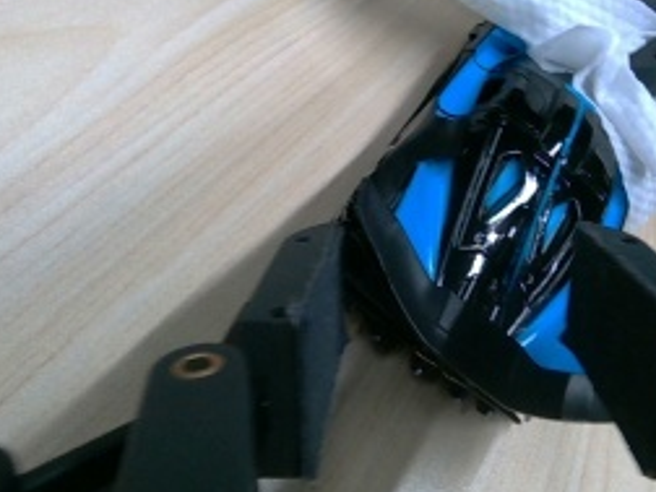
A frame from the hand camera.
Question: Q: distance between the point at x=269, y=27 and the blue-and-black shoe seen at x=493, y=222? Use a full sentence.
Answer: The straight-line distance between the point at x=269, y=27 and the blue-and-black shoe seen at x=493, y=222 is 8.7 cm.

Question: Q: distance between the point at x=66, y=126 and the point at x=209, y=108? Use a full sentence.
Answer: The straight-line distance between the point at x=66, y=126 and the point at x=209, y=108 is 3.1 cm.

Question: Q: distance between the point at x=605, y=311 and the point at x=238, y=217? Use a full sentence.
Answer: The straight-line distance between the point at x=605, y=311 and the point at x=238, y=217 is 7.9 cm.

